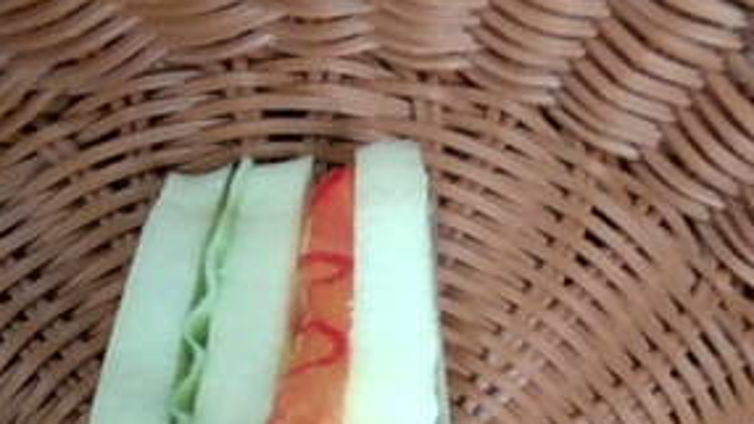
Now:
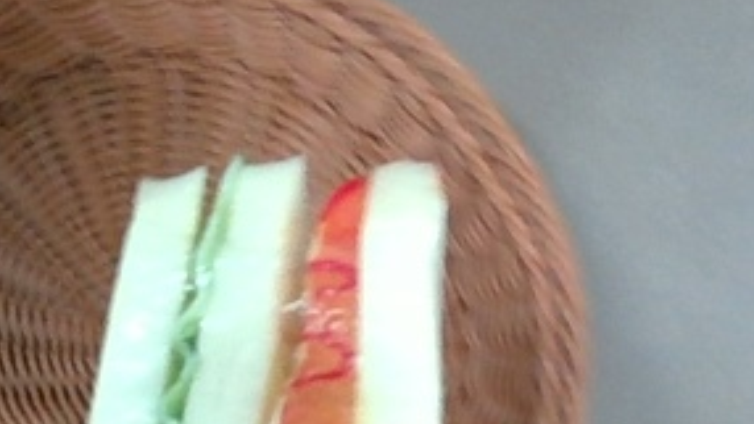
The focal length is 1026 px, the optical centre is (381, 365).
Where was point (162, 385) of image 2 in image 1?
moved
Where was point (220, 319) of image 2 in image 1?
moved
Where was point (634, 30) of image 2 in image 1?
out of view
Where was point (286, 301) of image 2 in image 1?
moved
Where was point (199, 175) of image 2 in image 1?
moved
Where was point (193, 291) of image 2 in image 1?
moved
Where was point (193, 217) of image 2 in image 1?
moved
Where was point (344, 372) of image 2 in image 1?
moved
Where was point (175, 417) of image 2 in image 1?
moved
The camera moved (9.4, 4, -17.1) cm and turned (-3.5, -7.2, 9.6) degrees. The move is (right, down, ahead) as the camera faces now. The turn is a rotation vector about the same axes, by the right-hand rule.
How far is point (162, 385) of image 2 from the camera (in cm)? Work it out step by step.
Match in image 1: it moved, so can't triangulate
Estimated depth ≈ 14.4 cm
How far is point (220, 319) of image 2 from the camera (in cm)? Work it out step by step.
Match in image 1: it moved, so can't triangulate
Estimated depth ≈ 14.9 cm
